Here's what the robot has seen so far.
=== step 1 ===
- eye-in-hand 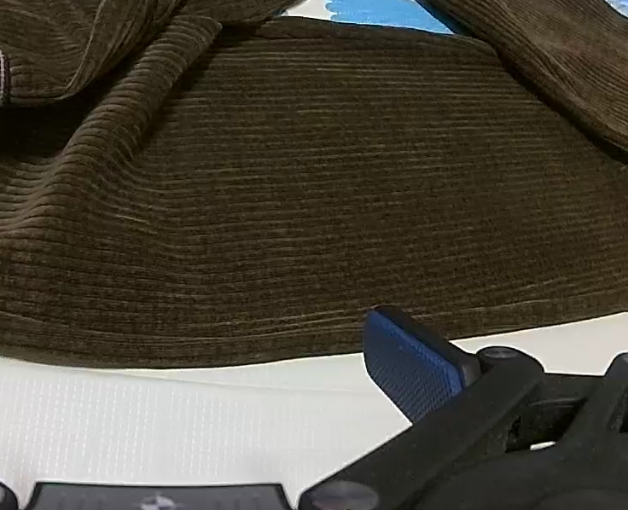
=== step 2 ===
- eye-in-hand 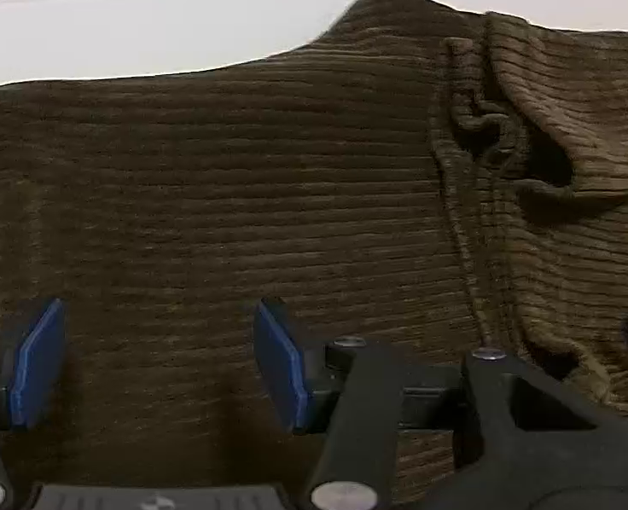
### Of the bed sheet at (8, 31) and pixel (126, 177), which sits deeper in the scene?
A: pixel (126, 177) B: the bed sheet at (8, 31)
B: the bed sheet at (8, 31)

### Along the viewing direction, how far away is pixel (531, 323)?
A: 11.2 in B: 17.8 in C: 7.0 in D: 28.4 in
A: 11.2 in

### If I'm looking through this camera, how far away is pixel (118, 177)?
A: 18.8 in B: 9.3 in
B: 9.3 in

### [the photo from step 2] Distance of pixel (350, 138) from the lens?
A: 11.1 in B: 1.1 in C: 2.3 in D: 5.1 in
A: 11.1 in

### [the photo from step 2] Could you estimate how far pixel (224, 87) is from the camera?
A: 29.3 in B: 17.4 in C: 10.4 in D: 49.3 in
C: 10.4 in

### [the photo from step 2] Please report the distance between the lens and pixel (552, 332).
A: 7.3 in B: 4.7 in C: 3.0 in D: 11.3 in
D: 11.3 in

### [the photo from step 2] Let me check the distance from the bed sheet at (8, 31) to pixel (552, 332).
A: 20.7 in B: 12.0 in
B: 12.0 in

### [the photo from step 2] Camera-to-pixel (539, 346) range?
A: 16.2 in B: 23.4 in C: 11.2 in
C: 11.2 in

